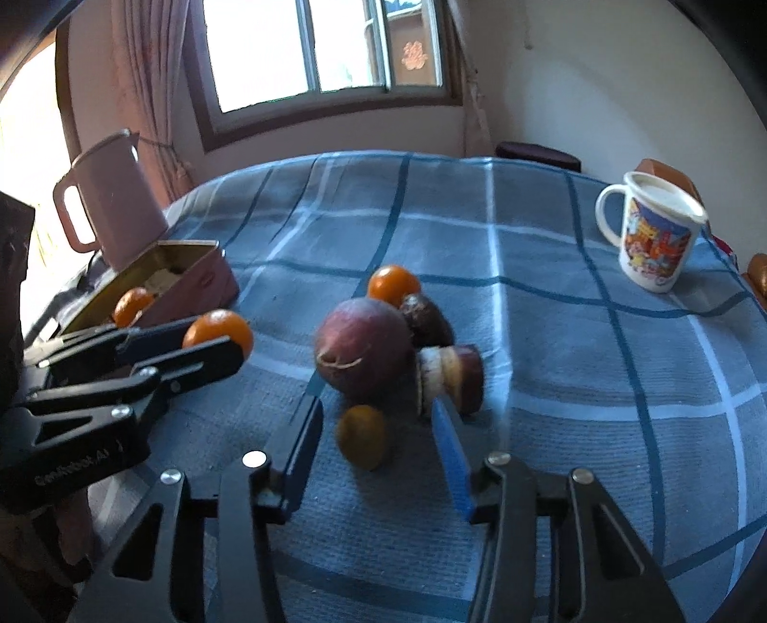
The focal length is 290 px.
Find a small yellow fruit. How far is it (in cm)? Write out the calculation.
Position in the image: (360, 431)
Endpoints: (336, 427), (388, 444)
Span in the image = sqrt((388 - 336)^2 + (444 - 427)^2) = 55 px
Real span ≈ 2.4 cm
Depth = focal length * real span / span in the image = 290 * 2.4 / 55 = 12.7 cm
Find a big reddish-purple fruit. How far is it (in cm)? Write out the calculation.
Position in the image: (363, 347)
Endpoints: (327, 381), (398, 310)
Span in the image = sqrt((398 - 327)^2 + (381 - 310)^2) = 100 px
Real span ≈ 4.7 cm
Depth = focal length * real span / span in the image = 290 * 4.7 / 100 = 13.6 cm
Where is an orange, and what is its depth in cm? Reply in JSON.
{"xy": [216, 323], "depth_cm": 13.1}
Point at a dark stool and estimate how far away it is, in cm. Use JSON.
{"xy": [509, 150], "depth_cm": 151.4}
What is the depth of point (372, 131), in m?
1.390
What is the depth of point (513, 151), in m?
1.498
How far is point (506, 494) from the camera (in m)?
0.059
